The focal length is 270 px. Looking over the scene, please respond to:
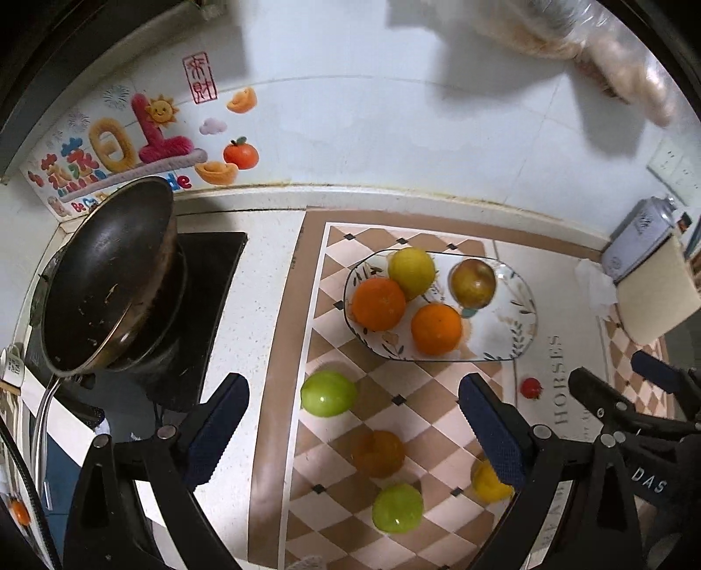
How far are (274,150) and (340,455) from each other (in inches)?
16.61

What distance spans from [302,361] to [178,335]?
191 mm

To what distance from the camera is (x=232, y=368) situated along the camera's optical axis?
31.6 cm

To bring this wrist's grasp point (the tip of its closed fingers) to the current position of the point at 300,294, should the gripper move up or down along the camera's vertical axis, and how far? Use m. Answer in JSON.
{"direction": "up", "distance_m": 0.039}

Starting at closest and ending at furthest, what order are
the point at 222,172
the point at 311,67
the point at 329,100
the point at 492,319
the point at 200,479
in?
1. the point at 200,479
2. the point at 311,67
3. the point at 329,100
4. the point at 492,319
5. the point at 222,172

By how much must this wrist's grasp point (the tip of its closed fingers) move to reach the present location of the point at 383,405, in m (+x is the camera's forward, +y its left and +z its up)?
(0.167, -0.037, -0.092)

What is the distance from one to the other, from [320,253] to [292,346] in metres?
0.147

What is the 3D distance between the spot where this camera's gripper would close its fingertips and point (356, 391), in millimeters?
166

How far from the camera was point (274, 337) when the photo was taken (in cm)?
33.6

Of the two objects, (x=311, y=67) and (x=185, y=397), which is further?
(x=185, y=397)

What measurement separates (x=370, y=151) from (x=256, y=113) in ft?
0.568

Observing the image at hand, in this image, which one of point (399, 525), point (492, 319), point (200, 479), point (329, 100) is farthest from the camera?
point (492, 319)

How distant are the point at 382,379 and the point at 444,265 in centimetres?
18.0

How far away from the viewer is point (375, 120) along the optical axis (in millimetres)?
296

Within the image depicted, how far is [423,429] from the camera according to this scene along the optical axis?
283 millimetres

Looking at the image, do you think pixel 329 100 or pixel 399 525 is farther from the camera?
pixel 329 100

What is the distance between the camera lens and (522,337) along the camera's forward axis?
1.017ft

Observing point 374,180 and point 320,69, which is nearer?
point 320,69

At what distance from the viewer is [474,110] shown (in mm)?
256

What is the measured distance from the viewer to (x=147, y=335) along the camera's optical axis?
0.258 meters

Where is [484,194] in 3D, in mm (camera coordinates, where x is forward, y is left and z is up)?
(385, -219, 171)

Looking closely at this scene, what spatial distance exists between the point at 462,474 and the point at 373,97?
473 millimetres

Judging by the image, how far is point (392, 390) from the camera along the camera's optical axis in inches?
12.02

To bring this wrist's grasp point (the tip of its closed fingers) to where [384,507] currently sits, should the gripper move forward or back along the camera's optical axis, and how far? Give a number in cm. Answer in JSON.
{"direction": "forward", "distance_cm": 7.7}

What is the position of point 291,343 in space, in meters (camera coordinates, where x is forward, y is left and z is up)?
(0.333, 0.077, -0.058)

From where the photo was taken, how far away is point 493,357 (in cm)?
29.6

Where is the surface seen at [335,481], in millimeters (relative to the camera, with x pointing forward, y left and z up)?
(255, 19, -210)
